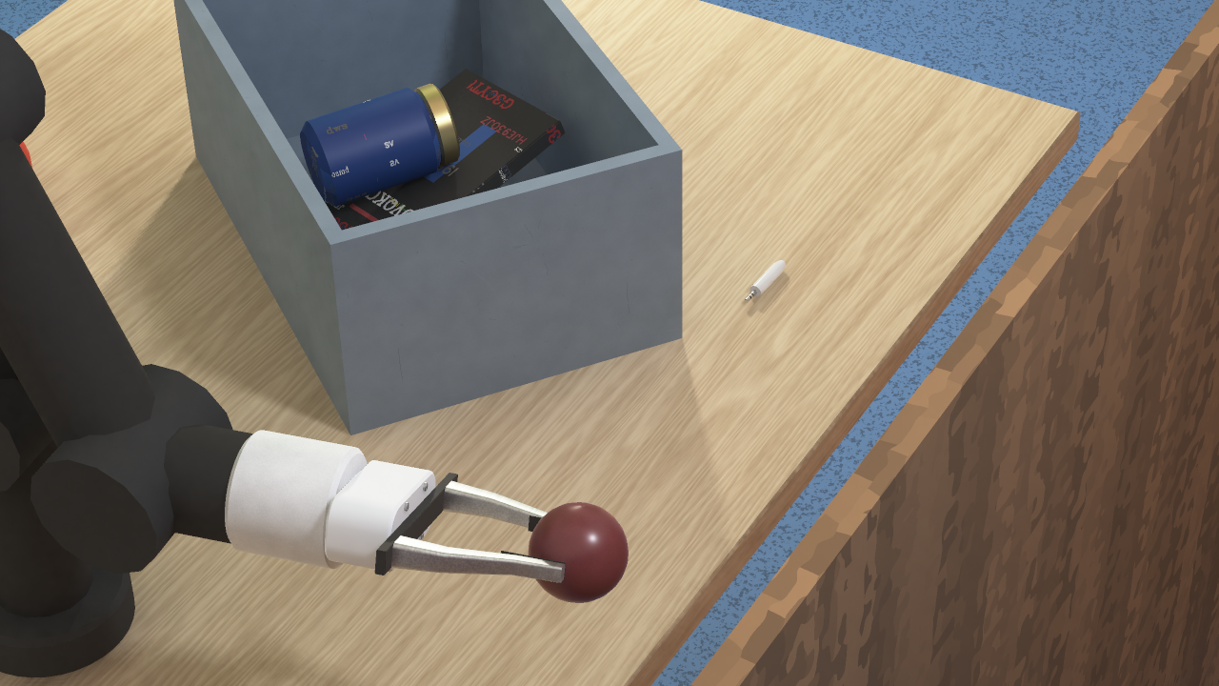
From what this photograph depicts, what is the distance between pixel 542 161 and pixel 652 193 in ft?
0.895

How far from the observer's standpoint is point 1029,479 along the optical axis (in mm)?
1582

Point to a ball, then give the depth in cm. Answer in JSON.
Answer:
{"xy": [581, 551], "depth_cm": 146.5}

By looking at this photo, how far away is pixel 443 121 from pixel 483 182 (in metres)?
0.055

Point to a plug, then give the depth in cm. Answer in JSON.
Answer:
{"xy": [766, 279], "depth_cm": 199.6}

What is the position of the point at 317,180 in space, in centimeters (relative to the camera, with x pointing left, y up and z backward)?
(21.5, 12.0, -194.9)

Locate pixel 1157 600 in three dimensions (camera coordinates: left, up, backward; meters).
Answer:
(-0.422, -0.198, -2.033)

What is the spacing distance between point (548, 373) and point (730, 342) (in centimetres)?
14.0

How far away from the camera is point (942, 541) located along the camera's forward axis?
1458 millimetres

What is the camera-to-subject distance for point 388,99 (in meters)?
1.943

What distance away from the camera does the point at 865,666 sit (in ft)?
4.605

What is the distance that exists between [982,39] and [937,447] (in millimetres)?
2245

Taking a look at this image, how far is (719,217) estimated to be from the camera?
2.073 meters

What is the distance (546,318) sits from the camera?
6.206ft

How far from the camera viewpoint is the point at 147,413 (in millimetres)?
1522

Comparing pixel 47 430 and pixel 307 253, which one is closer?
pixel 47 430

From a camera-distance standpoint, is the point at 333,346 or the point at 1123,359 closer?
the point at 1123,359

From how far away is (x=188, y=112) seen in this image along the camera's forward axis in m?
2.200

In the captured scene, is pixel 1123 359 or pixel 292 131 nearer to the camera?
pixel 1123 359
